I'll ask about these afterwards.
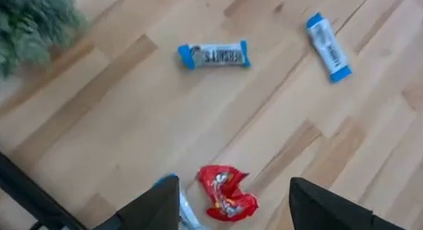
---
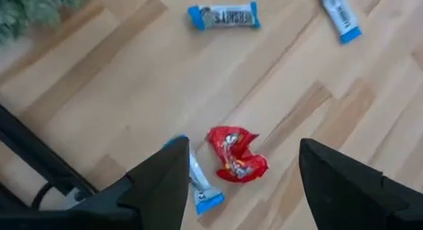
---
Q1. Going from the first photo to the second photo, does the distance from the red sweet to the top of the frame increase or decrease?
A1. decrease

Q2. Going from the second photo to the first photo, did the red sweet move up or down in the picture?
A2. down

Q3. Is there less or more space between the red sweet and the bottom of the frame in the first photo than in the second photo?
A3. less

